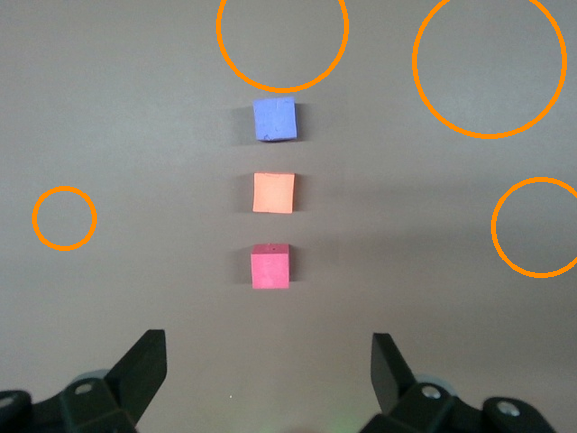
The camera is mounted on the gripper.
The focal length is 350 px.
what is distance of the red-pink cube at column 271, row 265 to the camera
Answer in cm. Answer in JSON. {"answer_cm": 56.3}
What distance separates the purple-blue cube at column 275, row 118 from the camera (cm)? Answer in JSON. {"answer_cm": 52.0}
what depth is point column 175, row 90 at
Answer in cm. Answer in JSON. {"answer_cm": 56.9}
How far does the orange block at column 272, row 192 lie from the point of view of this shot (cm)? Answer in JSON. {"answer_cm": 54.3}
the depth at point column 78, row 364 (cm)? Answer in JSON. {"answer_cm": 65.8}
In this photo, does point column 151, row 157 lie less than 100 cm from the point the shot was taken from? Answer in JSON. {"answer": true}
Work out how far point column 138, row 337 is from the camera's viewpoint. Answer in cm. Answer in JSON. {"answer_cm": 64.8}
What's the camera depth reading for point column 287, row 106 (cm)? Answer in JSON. {"answer_cm": 51.8}
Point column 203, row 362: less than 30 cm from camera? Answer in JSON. {"answer": false}
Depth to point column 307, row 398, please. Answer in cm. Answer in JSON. {"answer_cm": 66.9}
